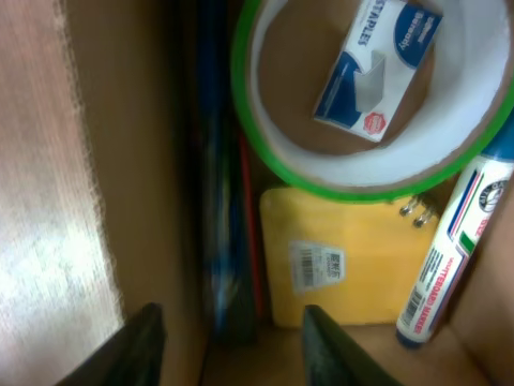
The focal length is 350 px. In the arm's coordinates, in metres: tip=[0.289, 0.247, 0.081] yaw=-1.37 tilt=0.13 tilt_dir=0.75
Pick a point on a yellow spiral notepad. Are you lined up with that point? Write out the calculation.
Yellow spiral notepad: at (345, 248)
Spot straight below the gripper: (242, 239)
Gap right in the picture ≈ 0.048 m
Gap up in the picture ≈ -0.014 m
Picture right, in the arm's axes = (cos(yaw), sin(yaw)) = (cos(-1.37), sin(-1.37)) = (0.199, -0.980)
Picture up, in the arm's axes = (-sin(yaw), cos(yaw)) = (0.980, 0.199)
Move = gap right × picture right + gap up × picture up = 0.048 × (0.199, -0.980) + (-0.014) × (0.980, 0.199) = (-0.004, -0.050) m
Target = tip + move = (0.289, 0.247) + (-0.004, -0.050) = (0.285, 0.197) m
Length of the move = √((-0.004)² + (-0.050)²) = 0.050 m
Lined up (within 0.02 m)? 0.050 ≥ 0.02, so no
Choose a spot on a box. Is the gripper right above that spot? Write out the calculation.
Box: at (390, 38)
Spot straight below the gripper: (242, 239)
Gap right in the picture ≈ 0.056 m
Gap up in the picture ≈ 0.078 m
Picture right, in the arm's axes = (cos(yaw), sin(yaw)) = (cos(-1.37), sin(-1.37)) = (0.199, -0.980)
Picture up, in the arm's axes = (-sin(yaw), cos(yaw)) = (0.980, 0.199)
Move = gap right × picture right + gap up × picture up = 0.056 × (0.199, -0.980) + 0.078 × (0.980, 0.199) = (0.088, -0.039) m
Target = tip + move = (0.289, 0.247) + (0.088, -0.039) = (0.377, 0.208) m
Length of the move = √(0.088² + (-0.039)²) = 0.096 m
Lined up (within 0.02 m)? 0.096 ≥ 0.02, so no
